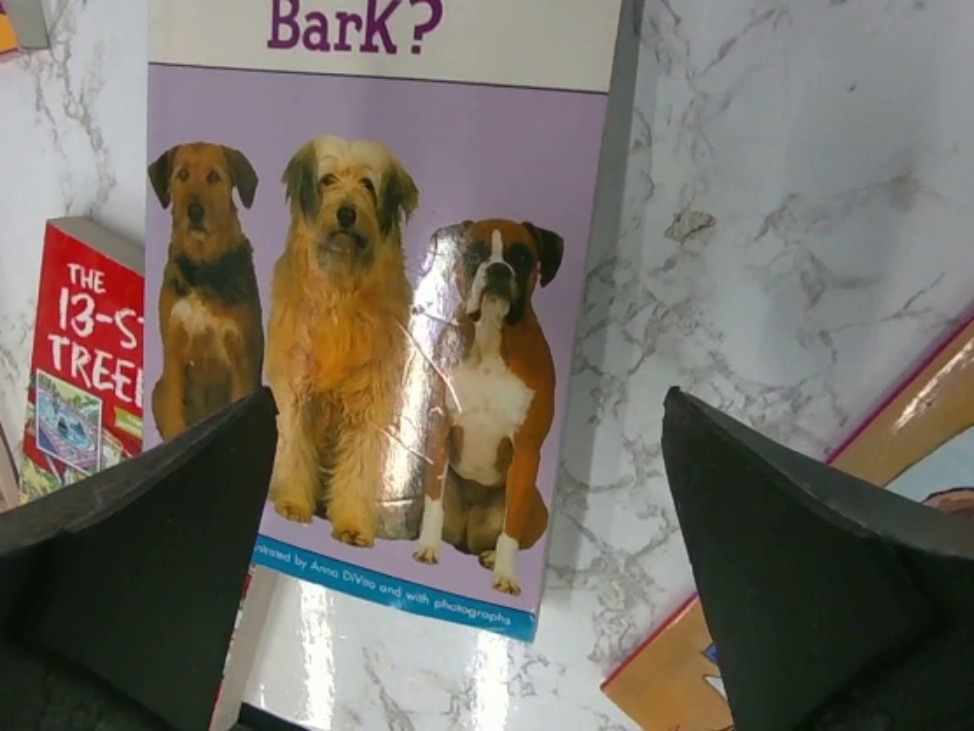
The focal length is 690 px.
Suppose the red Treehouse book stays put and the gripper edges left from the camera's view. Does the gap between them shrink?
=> yes
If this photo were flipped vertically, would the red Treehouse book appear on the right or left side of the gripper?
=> left
